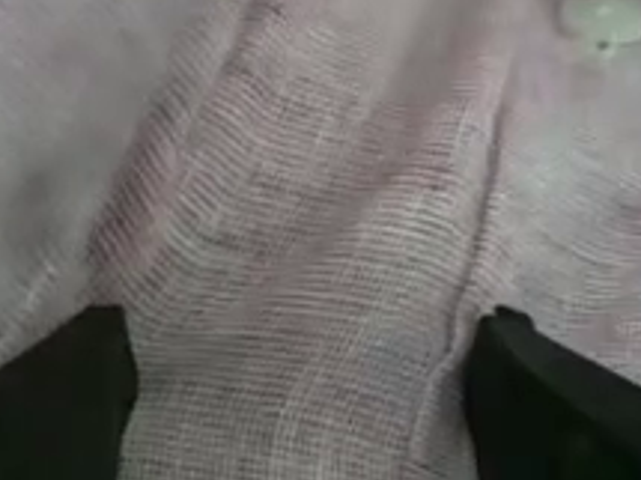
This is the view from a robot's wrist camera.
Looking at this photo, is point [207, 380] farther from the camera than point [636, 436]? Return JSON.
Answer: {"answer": true}
